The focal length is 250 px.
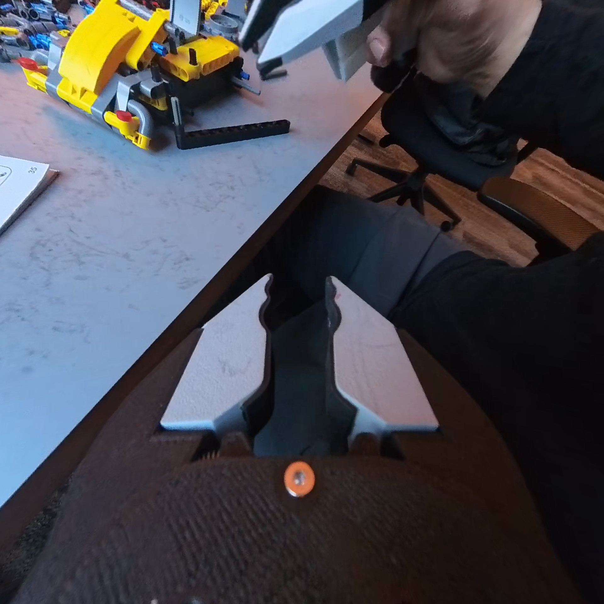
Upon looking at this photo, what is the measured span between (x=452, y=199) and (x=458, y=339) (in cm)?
170.5

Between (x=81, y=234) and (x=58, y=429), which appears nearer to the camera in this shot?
(x=58, y=429)

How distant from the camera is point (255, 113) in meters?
0.24

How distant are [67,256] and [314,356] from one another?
0.18 metres

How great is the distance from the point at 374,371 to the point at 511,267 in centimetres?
22.7

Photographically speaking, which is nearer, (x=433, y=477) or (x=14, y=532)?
(x=433, y=477)

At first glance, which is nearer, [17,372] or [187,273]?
[17,372]

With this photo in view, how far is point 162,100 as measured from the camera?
0.17 metres

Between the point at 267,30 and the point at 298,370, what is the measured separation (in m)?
0.24

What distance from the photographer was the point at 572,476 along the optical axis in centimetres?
11.7

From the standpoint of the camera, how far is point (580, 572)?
10.9 centimetres

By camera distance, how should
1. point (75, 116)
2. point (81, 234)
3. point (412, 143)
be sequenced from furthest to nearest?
point (412, 143)
point (75, 116)
point (81, 234)

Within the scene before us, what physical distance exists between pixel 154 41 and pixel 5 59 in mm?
116

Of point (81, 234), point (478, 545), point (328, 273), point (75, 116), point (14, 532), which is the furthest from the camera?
point (328, 273)

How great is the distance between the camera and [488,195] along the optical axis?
36.4 cm

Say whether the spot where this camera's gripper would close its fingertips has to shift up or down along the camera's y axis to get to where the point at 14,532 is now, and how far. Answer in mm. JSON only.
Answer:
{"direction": "down", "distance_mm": 100}

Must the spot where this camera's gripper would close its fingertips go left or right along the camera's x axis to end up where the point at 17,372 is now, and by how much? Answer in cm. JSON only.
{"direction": "left", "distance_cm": 11.4}

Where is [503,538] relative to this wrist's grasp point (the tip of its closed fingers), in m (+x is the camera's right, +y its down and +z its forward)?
(0.035, 0.056, -0.109)

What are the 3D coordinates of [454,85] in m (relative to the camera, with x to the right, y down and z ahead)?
(0.459, -0.654, 0.765)

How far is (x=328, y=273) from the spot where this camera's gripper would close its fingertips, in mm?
178

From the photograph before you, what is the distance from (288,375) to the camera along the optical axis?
22.2cm

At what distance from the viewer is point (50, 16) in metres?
0.21

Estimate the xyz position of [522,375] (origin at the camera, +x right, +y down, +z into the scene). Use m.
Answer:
(0.129, 0.043, 0.149)

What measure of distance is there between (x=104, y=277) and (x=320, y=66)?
0.37m

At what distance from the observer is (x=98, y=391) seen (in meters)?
0.11

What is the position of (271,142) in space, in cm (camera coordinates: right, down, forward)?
(-2.6, -13.9, 22.1)

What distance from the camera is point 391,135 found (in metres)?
0.95
